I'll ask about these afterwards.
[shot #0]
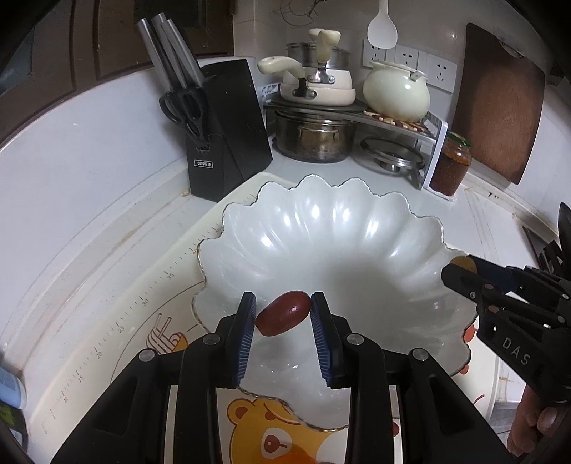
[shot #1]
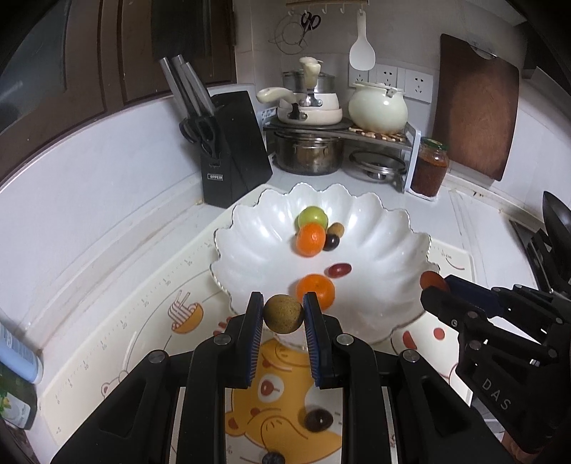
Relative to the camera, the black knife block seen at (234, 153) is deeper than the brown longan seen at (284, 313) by 10.9 inches.
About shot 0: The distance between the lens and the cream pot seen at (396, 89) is 12.7 inches.
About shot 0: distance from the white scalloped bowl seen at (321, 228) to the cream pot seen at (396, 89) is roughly 13.6 inches
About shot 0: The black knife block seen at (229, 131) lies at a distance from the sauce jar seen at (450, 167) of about 17.8 inches.
